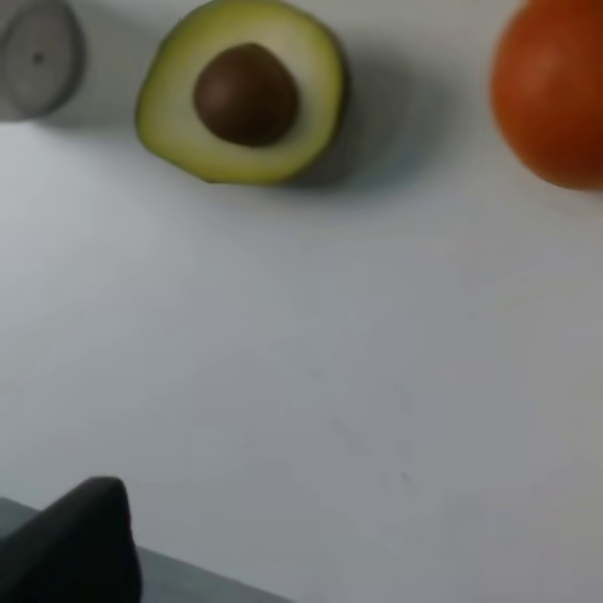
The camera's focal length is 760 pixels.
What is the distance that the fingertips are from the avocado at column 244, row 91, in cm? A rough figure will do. About 20 cm.
